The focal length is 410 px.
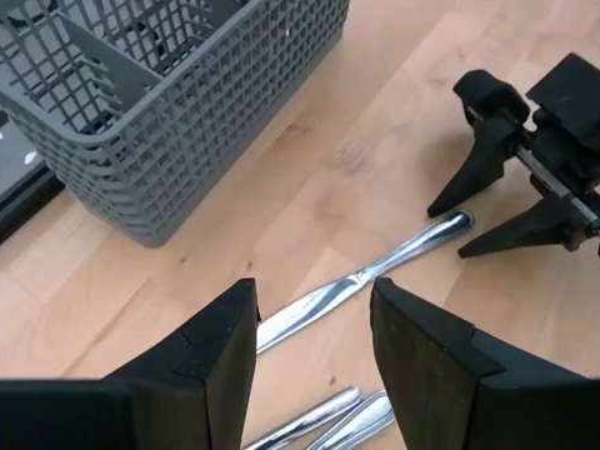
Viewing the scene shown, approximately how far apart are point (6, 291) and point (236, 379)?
0.912ft

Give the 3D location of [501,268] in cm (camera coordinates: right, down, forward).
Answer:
(15.3, 3.3, 31.5)

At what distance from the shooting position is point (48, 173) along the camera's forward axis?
31.5 centimetres

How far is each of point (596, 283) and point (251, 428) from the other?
10.77 inches

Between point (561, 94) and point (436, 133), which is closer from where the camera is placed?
point (561, 94)

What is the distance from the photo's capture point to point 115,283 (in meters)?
0.29

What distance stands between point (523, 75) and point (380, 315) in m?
0.42

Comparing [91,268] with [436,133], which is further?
[436,133]

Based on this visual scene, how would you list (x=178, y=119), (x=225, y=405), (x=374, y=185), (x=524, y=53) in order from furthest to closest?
(x=524, y=53) → (x=374, y=185) → (x=178, y=119) → (x=225, y=405)

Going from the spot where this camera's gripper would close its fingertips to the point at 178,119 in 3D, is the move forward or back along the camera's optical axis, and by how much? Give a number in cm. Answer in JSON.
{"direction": "forward", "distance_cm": 12.3}

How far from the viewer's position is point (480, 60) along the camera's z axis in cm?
43.2

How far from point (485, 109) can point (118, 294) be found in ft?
1.00

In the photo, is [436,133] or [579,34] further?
[579,34]

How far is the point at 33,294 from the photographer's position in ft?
0.90

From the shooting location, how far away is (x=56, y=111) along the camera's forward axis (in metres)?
0.27

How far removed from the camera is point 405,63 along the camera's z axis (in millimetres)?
423

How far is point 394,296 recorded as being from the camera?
9.3 cm

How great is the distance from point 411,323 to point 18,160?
1.65 metres

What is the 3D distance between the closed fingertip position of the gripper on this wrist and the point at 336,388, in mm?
178

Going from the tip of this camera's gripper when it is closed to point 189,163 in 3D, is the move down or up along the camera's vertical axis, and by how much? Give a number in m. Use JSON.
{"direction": "up", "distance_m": 0.062}

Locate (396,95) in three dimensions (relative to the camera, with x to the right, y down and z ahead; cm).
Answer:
(9.3, -12.5, 39.9)

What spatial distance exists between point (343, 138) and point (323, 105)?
0.140 ft

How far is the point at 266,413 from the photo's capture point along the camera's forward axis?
9.94 inches

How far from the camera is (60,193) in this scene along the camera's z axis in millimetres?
320

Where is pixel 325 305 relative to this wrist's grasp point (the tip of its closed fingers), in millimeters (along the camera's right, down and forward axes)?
(14, 37, 180)

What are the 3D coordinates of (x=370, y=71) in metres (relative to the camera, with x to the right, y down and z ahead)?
(0.071, -0.154, 0.413)

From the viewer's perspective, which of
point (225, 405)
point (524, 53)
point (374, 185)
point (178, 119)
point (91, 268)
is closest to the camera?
point (225, 405)
